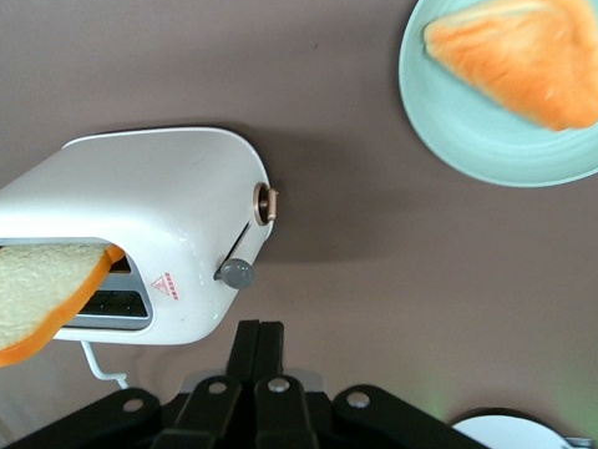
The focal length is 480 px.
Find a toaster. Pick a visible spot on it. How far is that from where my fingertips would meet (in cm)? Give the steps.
Where the fingertips would meet: pixel (264, 337), depth ≈ 15.5 cm
Toaster: pixel (182, 196), depth ≈ 34.8 cm
Forward = object depth - fingertip depth = 34.8 - 15.5 = 19.3 cm
Right of the fingertips ≈ -7.1 cm
Down from the fingertips ≈ -3.6 cm
Distance = √(forward² + right² + down²) = √(19.3² + (-7.1)² + (-3.6)²) = 20.9 cm
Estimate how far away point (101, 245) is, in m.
0.36
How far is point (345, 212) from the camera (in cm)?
46.5
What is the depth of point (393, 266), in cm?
48.0
